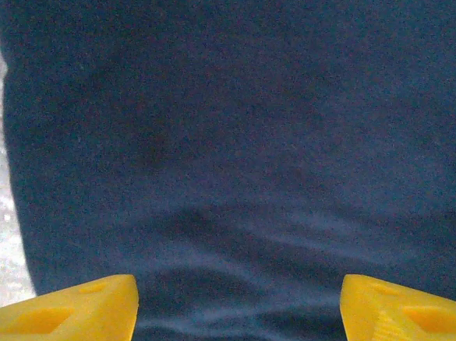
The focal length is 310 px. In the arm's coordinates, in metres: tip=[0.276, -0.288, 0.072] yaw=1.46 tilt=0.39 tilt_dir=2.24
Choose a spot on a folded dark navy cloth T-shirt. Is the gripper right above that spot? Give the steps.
Folded dark navy cloth T-shirt: pixel (238, 145)
Going straight down, the gripper lands at: (212, 242)
Gap right in the picture ≈ 0.013 m
Gap up in the picture ≈ 0.041 m
Picture right, in the arm's axes = (cos(yaw), sin(yaw)) = (cos(1.46), sin(1.46)) = (0.111, 0.994)
Picture up, in the arm's axes = (-sin(yaw), cos(yaw)) = (-0.994, 0.111)
Move = gap right · picture right + gap up · picture up = 0.013 · (0.111, 0.994) + 0.041 · (-0.994, 0.111) = (-0.039, 0.017) m
Target = tip + move = (0.276, -0.288) + (-0.039, 0.017) = (0.237, -0.271) m
Distance to move = √((-0.039)² + 0.017²) = 0.043 m
Lined up (within 0.02 m)? 0.043 ≥ 0.02, so no
